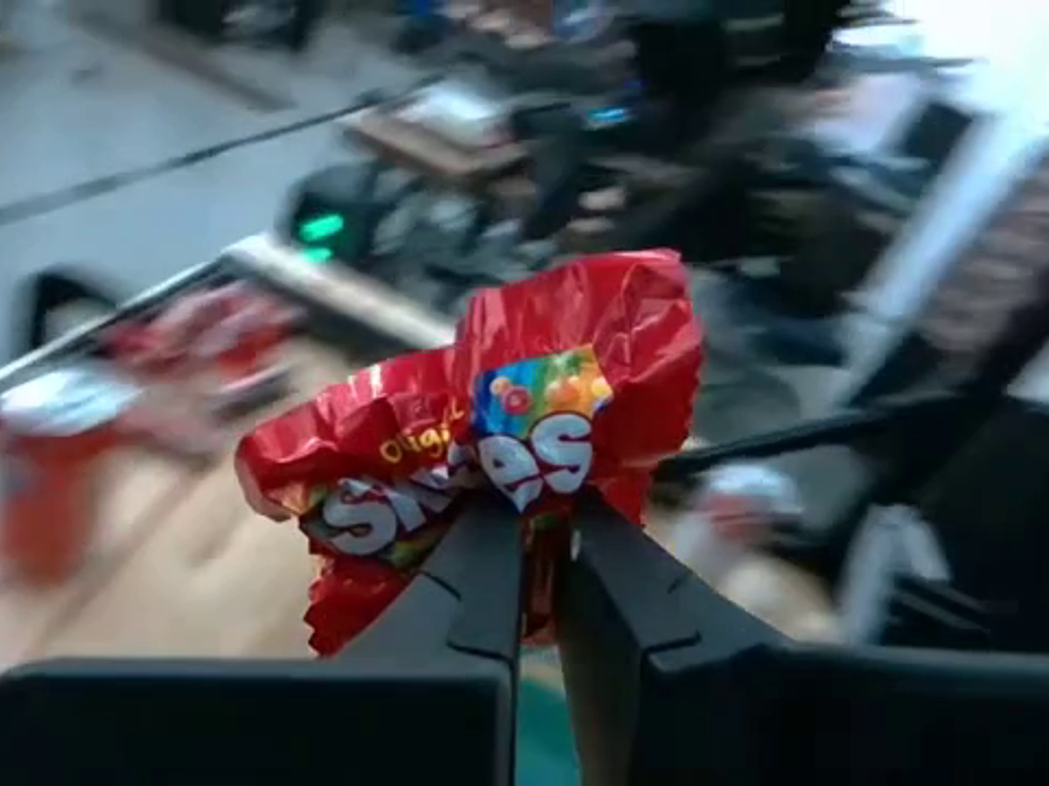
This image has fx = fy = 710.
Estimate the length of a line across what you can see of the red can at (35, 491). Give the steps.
Real span ≈ 12.2 cm
Edges: (12, 568), (75, 366)
Span in the image = √((75 − 12)² + (568 − 366)²) = 212 px
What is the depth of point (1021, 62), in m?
3.503
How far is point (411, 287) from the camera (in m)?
2.914
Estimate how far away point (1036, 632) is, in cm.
76.3
